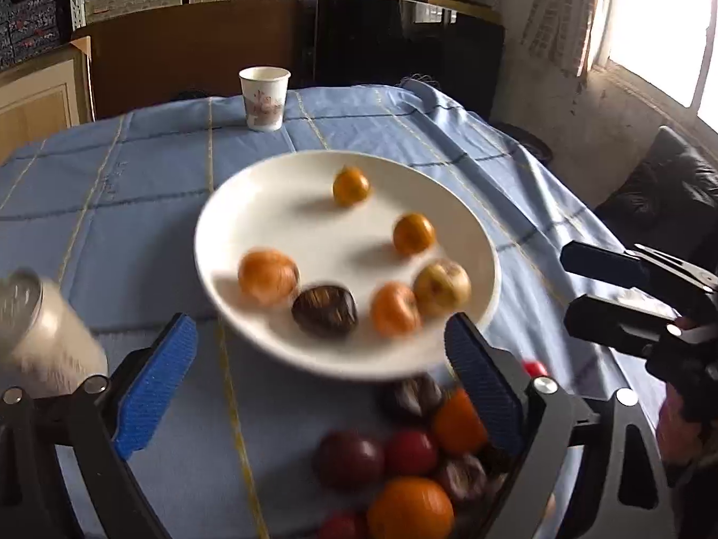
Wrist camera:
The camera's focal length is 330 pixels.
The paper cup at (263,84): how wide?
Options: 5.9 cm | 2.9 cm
5.9 cm
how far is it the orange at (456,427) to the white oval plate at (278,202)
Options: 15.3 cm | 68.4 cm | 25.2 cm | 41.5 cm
25.2 cm
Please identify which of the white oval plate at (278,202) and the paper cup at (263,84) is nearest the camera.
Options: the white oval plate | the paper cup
the white oval plate
